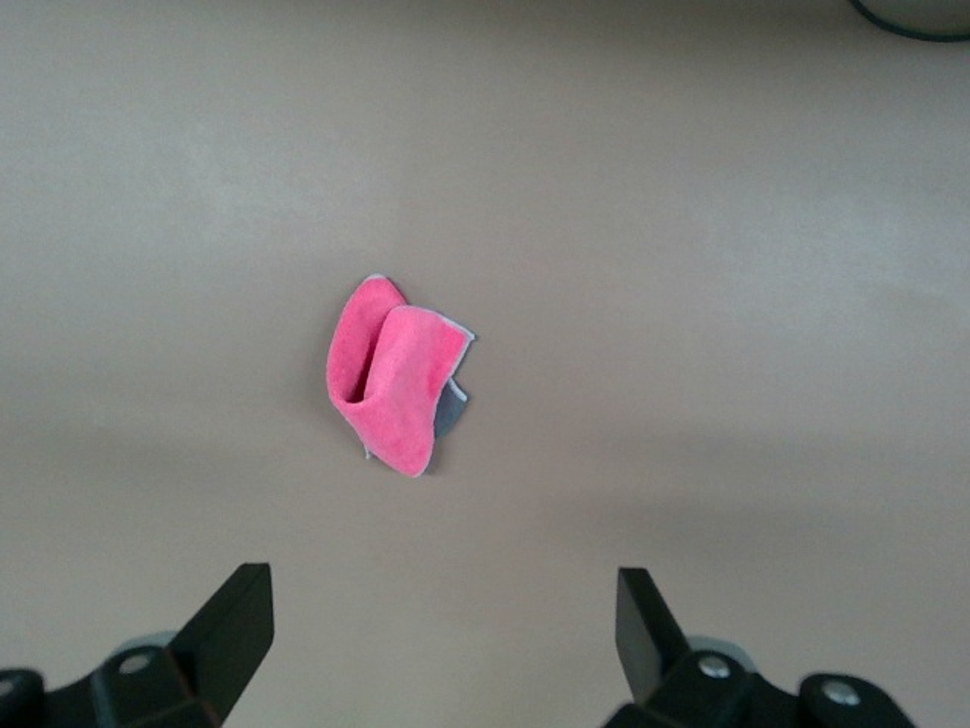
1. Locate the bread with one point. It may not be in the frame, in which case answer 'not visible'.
not visible
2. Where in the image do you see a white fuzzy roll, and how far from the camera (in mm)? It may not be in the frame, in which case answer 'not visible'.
not visible
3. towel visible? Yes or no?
Yes
